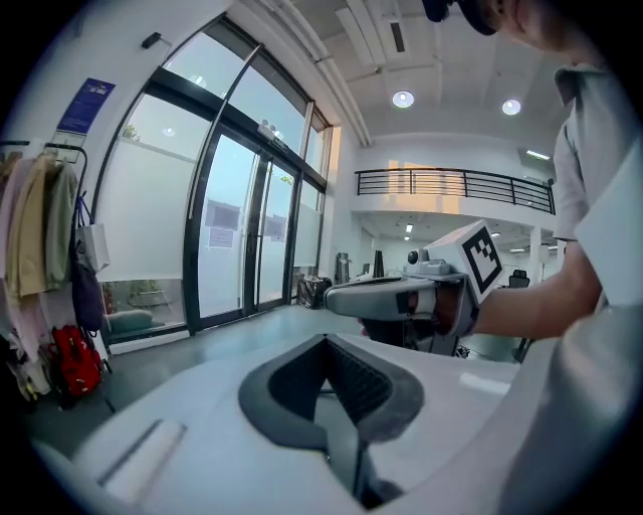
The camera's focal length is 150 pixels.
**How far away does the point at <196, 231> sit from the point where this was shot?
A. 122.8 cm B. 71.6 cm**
A

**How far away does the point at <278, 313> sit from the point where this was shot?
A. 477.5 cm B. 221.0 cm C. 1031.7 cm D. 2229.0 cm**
B

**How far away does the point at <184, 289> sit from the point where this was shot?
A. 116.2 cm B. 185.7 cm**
A

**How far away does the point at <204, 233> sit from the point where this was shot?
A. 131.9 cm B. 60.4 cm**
A

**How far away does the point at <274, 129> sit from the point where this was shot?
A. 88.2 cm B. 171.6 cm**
B

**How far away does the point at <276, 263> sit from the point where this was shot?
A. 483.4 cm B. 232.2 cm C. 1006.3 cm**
B

